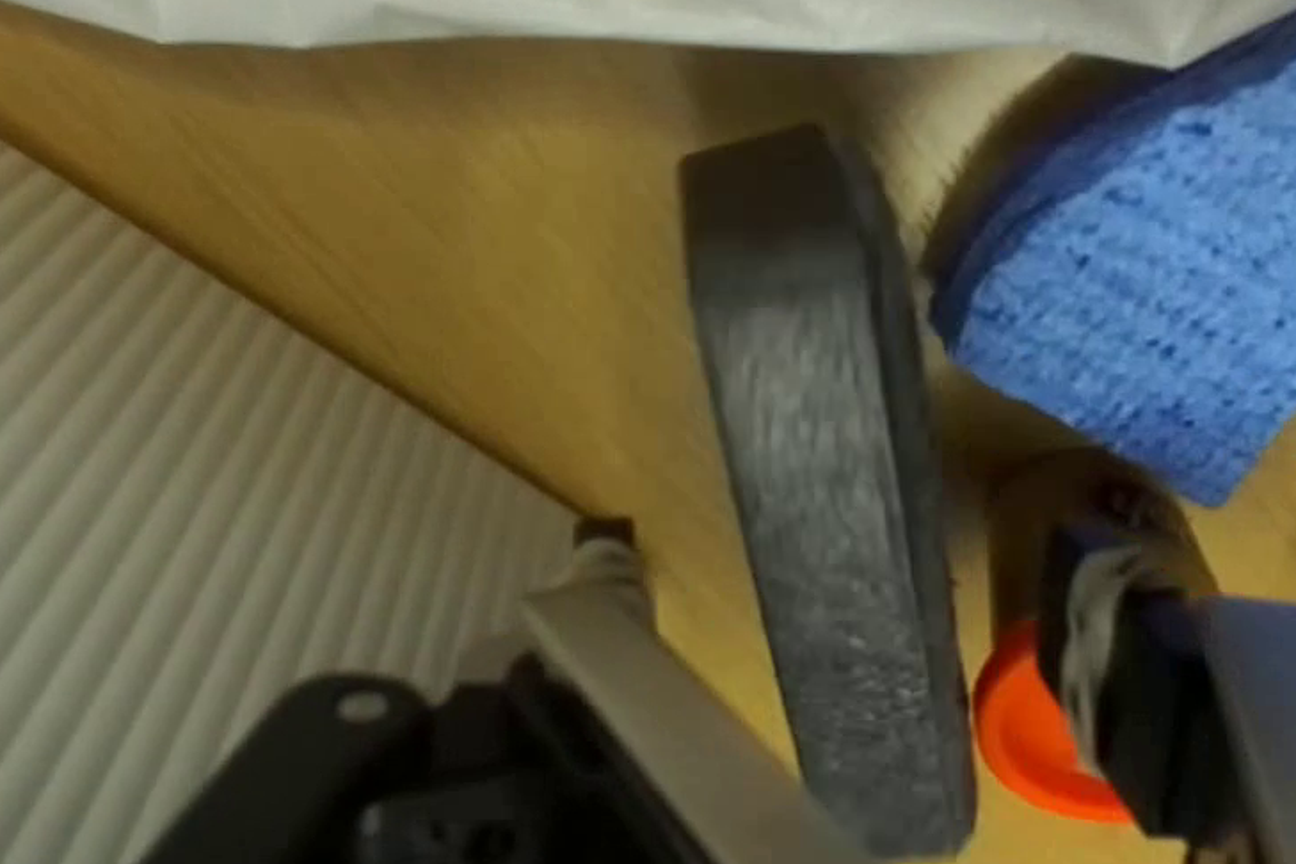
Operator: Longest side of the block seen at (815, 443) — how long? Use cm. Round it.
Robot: about 11 centimeters
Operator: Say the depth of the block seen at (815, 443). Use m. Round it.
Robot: about 0.17 meters
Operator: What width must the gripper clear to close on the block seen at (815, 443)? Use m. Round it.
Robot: about 0.03 meters
